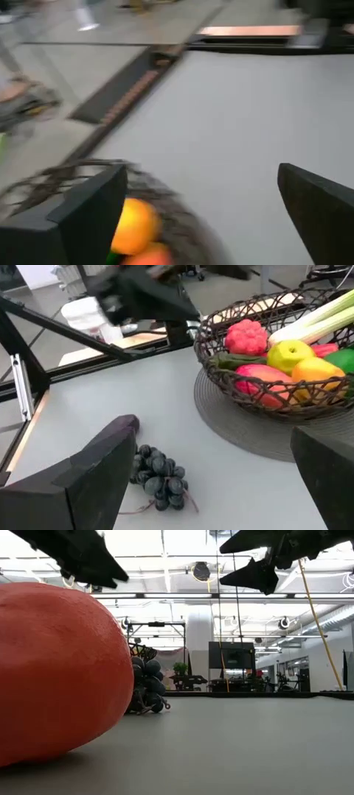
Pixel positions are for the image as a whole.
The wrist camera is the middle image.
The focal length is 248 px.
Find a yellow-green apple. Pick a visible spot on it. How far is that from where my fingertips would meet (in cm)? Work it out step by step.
Where the fingertips would meet: at (212, 435), depth ~ 10.9 cm
Yellow-green apple: at (290, 353), depth ~ 37.8 cm
Ahead = object depth - fingertip depth = 37.8 - 10.9 = 26.9 cm
Right of the fingertips ~ 14.5 cm
Down from the fingertips ~ -8.0 cm
Straight-line distance = sqrt(ahead**2 + right**2 + down**2) = sqrt(26.9**2 + 14.5**2 + (-8.0)**2) = 31.6 cm
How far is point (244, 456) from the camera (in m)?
0.346
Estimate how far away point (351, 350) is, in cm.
36.1
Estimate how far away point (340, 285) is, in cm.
256.9
